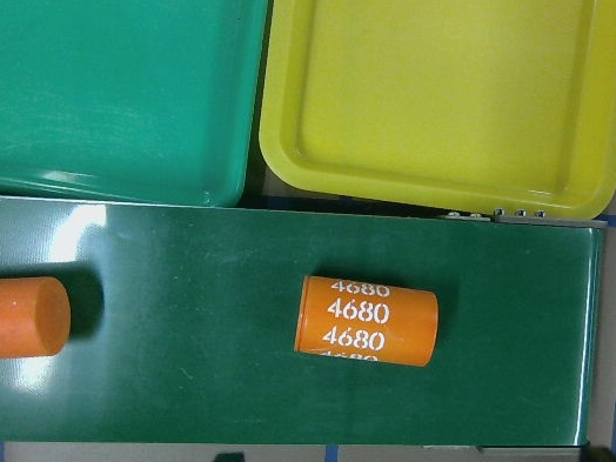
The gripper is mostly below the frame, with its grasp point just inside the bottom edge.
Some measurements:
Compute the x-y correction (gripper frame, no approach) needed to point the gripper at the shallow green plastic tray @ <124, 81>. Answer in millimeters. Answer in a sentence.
Move 186 mm to the left and 161 mm up.
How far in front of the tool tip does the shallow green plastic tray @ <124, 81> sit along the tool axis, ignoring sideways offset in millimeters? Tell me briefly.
245 mm forward.
